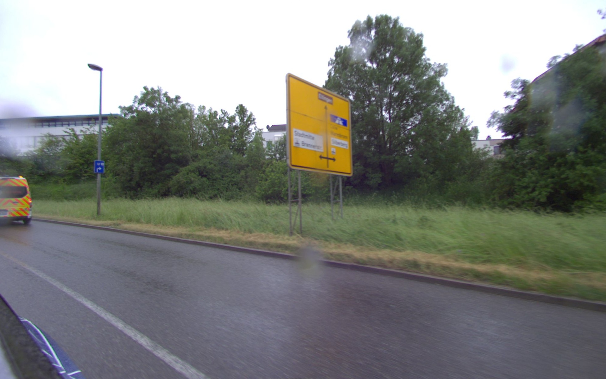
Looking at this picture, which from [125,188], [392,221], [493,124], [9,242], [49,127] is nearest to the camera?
[392,221]

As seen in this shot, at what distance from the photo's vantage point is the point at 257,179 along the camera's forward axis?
2716 centimetres

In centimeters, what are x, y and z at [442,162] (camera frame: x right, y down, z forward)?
(1111, -193, 2423)

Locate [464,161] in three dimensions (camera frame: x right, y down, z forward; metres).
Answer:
(11.50, -1.81, 21.77)

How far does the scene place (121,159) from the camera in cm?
3324

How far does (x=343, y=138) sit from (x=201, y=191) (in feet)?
61.3

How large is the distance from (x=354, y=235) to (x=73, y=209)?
68.3 ft

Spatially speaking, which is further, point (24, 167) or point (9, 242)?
point (24, 167)

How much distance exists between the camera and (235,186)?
27393 millimetres

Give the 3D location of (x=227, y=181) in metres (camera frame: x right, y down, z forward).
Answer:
(-6.13, -0.60, 27.24)

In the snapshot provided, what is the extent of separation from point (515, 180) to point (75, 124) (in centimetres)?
7011

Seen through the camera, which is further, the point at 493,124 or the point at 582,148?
the point at 493,124

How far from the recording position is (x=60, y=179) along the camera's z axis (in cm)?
3769

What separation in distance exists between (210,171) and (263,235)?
20097 millimetres

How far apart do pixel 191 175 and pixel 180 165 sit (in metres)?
3.06

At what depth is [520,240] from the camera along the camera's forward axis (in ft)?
17.6

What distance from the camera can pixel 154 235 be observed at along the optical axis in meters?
10.4

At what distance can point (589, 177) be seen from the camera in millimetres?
13079

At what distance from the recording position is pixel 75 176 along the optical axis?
126ft

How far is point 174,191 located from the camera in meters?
25.7

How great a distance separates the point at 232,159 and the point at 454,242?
28.9 meters

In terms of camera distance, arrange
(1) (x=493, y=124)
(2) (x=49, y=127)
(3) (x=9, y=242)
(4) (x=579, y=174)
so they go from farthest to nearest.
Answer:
(2) (x=49, y=127) → (1) (x=493, y=124) → (4) (x=579, y=174) → (3) (x=9, y=242)

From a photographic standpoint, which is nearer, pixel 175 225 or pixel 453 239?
pixel 453 239
